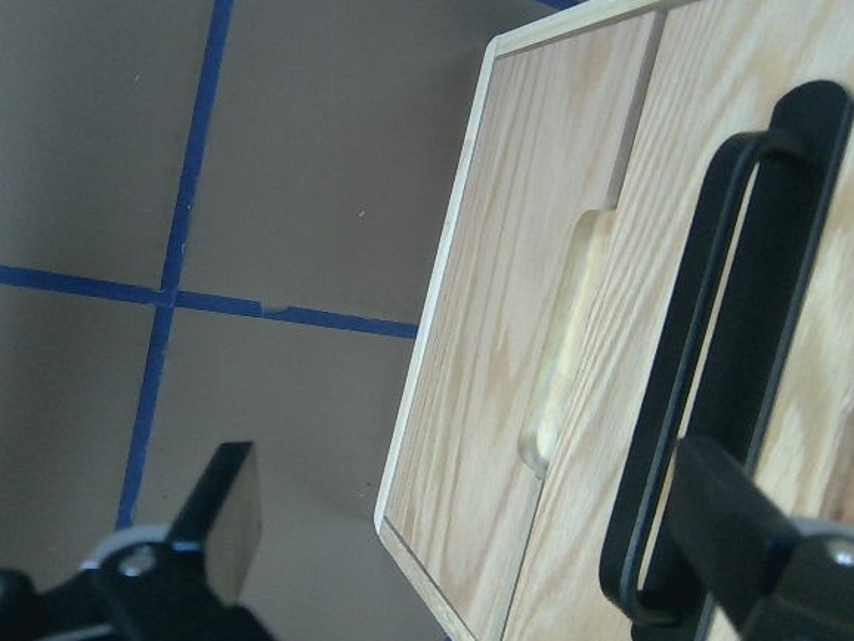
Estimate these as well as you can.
- Please say if the handle at x=797, y=152 is on the left or right of the tool.
- Right
- How deep is the handle at x=797, y=152 relative to the fingertips, in the gripper's pointing direction?
- 0.077 m
- Please tell me how far I should go up or down in the end effector's frame to center on the handle at x=797, y=152.
- 0.070 m up
